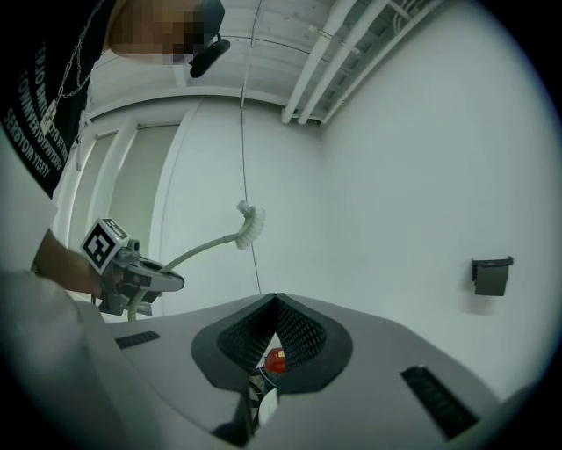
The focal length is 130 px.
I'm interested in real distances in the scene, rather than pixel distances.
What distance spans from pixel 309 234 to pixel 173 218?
110.2cm

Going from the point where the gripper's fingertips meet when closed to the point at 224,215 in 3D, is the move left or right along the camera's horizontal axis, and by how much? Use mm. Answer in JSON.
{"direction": "left", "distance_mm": 406}

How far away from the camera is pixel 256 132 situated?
1144mm

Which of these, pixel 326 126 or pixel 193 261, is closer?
pixel 193 261

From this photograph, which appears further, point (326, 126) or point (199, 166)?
point (326, 126)

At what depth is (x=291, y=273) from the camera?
1.04 metres

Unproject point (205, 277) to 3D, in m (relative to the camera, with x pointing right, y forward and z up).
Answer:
(-0.525, 0.856, -0.334)

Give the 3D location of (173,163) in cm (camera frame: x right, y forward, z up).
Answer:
(-88.8, 87.5, 56.0)

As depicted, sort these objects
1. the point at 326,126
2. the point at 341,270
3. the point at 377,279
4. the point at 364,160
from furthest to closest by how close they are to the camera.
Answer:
the point at 326,126, the point at 341,270, the point at 364,160, the point at 377,279

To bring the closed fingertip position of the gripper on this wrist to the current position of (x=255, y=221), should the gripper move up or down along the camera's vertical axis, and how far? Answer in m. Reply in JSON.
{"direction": "up", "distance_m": 0.072}

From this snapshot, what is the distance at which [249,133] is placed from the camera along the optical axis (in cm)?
111.9

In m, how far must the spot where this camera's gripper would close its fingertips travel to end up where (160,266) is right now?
0.26

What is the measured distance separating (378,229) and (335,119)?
51.32 inches

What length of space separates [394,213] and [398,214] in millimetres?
29

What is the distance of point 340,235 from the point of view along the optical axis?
3.756ft

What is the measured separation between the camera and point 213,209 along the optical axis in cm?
93.8

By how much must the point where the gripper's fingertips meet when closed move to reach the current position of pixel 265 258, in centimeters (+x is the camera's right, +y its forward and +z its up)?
(-9.7, 89.6, -16.4)

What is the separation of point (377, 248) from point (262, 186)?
38.98 inches

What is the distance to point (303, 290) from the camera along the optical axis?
3.467 ft

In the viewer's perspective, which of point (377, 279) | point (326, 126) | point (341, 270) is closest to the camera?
point (377, 279)

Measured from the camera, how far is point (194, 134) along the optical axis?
955mm

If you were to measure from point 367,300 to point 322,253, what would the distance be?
1.730ft

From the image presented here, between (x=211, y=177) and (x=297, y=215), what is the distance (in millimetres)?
780

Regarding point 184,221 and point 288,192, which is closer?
point 184,221

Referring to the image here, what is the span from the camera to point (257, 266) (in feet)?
3.21

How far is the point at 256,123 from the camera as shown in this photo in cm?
116.0

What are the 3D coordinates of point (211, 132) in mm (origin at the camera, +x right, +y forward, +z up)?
(-641, 1007, 927)
